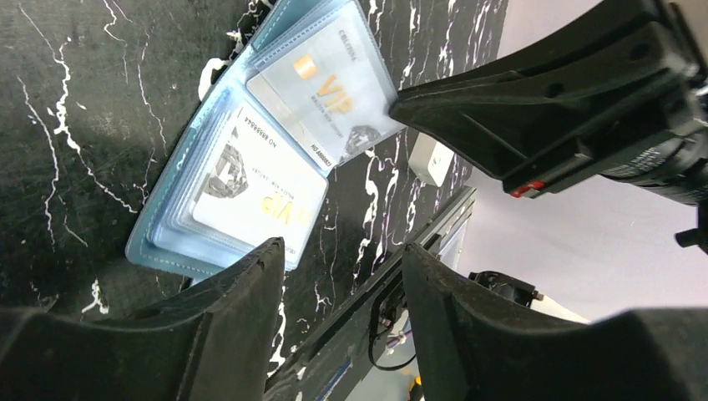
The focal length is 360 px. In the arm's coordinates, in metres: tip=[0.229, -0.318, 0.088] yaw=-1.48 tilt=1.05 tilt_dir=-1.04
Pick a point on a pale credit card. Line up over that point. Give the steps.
Pale credit card: pixel (318, 89)
Going straight down, the gripper lands at: (249, 212)
Gap right in the image ≈ 0.043 m
Gap up in the image ≈ 0.051 m
Image right, in the arm's axes = (cos(yaw), sin(yaw)) = (cos(-1.48), sin(-1.48)) = (0.091, -0.996)
Image up, in the arm's axes = (-sin(yaw), cos(yaw)) = (0.996, 0.091)
Move = gap right · image right + gap up · image up = 0.043 · (0.091, -0.996) + 0.051 · (0.996, 0.091) = (0.055, -0.038) m
Goal = tip + move = (0.229, -0.318) + (0.055, -0.038) = (0.284, -0.356) m
Distance to move = √(0.055² + (-0.038)²) = 0.067 m
Lined up before the move (within 0.02 m)? 0.067 ≥ 0.02, so no
